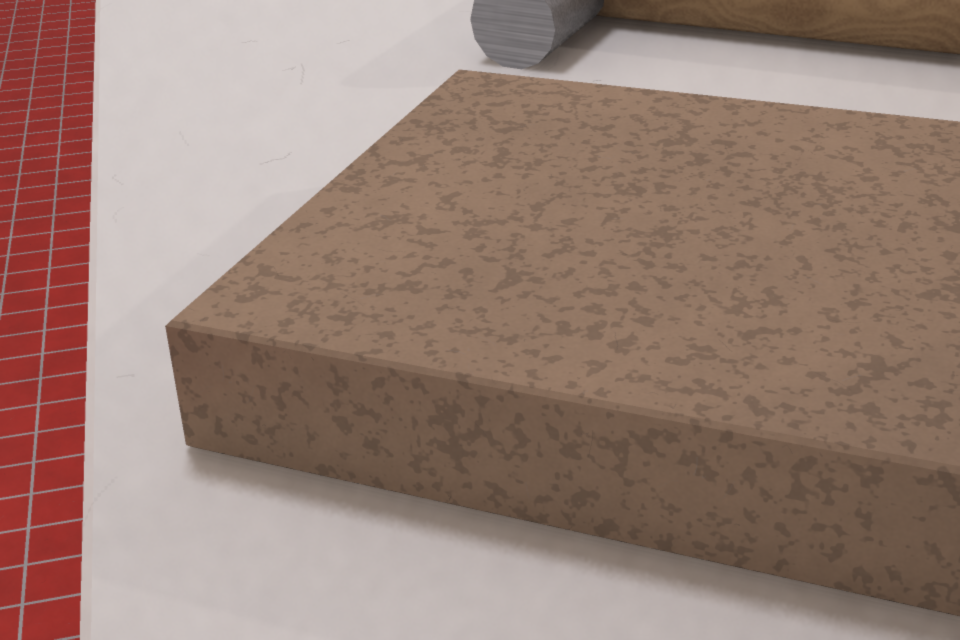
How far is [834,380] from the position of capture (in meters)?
0.200

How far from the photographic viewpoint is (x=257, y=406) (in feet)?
0.731

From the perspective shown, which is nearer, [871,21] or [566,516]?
[566,516]

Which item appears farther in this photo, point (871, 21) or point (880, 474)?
point (871, 21)

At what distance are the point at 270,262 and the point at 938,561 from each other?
0.122 meters

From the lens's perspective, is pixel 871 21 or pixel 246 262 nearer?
pixel 246 262

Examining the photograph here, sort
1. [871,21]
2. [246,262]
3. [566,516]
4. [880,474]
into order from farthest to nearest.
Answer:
[871,21]
[246,262]
[566,516]
[880,474]

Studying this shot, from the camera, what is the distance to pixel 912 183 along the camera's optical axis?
0.258m

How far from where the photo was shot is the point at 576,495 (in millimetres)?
207

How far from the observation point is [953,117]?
0.353 metres

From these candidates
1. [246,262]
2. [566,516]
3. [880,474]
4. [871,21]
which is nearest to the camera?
[880,474]

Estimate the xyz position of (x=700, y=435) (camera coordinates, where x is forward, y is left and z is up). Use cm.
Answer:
(19.3, -3.2, -1.7)

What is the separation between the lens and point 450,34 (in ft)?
1.398

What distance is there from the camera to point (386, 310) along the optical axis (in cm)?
22.2

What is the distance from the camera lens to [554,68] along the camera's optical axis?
1.299ft

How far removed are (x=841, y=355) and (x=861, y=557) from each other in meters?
0.031

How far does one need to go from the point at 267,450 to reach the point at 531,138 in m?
0.095

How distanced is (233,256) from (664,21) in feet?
0.611

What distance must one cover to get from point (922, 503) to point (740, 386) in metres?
0.031

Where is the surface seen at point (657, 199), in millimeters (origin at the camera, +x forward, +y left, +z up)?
(256, -34, 23)

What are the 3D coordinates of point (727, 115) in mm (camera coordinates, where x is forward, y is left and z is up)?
(291, -54, 44)

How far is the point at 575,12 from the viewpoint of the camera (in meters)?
0.398

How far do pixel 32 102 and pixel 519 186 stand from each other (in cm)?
208.7
